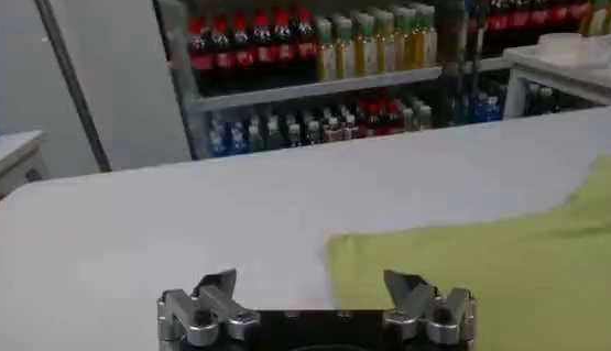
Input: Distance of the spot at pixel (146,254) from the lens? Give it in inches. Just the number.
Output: 15.9
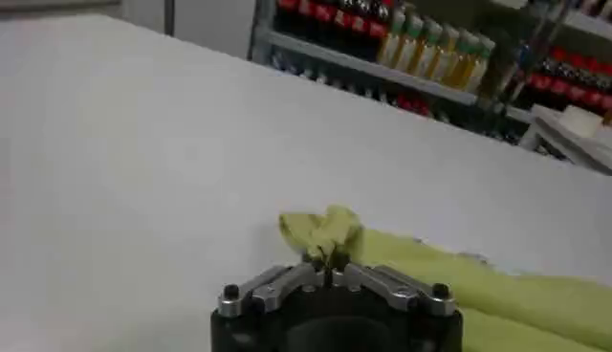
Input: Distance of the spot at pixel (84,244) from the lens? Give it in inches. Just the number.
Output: 8.0
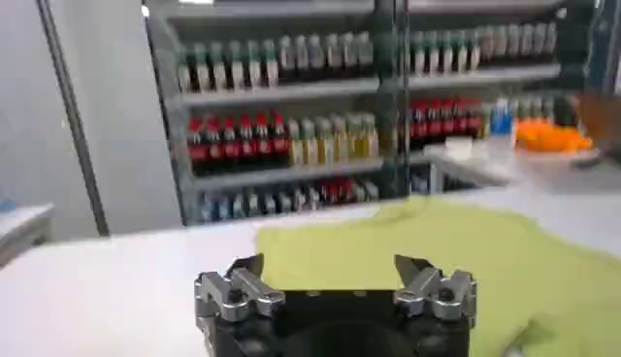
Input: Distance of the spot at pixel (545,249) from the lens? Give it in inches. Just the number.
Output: 20.4
